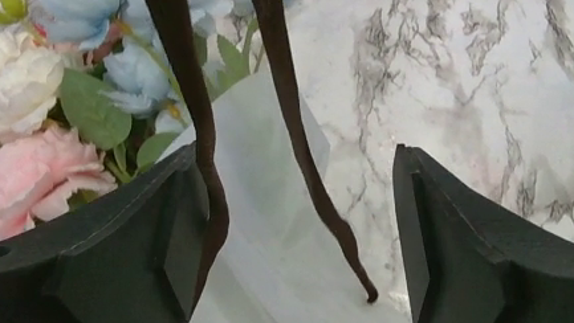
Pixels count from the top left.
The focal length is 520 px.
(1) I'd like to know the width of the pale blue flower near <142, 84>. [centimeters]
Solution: 3.9 centimeters
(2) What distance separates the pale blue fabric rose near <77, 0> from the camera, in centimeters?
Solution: 27.6 centimeters
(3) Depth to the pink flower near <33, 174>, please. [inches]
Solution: 10.9 inches
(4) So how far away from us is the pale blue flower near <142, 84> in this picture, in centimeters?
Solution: 29.8 centimeters
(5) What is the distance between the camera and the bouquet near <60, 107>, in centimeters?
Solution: 30.8 centimeters
